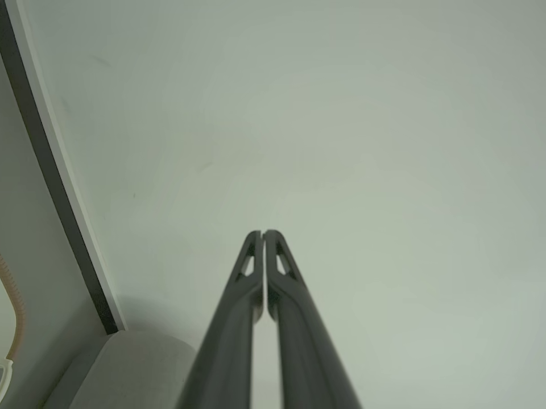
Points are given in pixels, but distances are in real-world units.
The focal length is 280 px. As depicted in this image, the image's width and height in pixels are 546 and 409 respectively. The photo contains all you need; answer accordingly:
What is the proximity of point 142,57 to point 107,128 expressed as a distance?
0.533 feet

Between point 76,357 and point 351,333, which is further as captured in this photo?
point 351,333

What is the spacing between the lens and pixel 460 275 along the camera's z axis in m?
0.741

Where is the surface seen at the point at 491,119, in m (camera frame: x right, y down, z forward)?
(0.434, -0.169, 0.567)

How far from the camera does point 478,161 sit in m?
0.605

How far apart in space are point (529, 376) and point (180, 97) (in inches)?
56.43

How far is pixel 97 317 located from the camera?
2.544 feet

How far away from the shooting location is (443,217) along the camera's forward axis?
2.182 feet

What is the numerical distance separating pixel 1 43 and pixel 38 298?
523 millimetres

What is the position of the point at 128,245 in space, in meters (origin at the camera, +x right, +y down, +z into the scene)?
(-0.371, 0.106, 0.683)

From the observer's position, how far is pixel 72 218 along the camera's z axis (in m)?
0.637

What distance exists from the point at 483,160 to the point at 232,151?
531mm

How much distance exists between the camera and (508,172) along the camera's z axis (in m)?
0.617

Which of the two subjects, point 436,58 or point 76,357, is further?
point 76,357

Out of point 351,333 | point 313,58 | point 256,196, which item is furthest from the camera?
point 351,333

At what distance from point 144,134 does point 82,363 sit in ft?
1.816

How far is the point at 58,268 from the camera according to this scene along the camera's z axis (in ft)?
2.054

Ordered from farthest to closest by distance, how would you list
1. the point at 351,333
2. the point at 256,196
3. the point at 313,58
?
the point at 351,333 → the point at 256,196 → the point at 313,58

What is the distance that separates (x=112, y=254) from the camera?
695 millimetres

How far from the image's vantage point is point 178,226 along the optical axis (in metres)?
0.662

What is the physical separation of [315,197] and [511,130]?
0.413 metres

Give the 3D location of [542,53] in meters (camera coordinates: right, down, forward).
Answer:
(0.492, -0.277, 0.514)
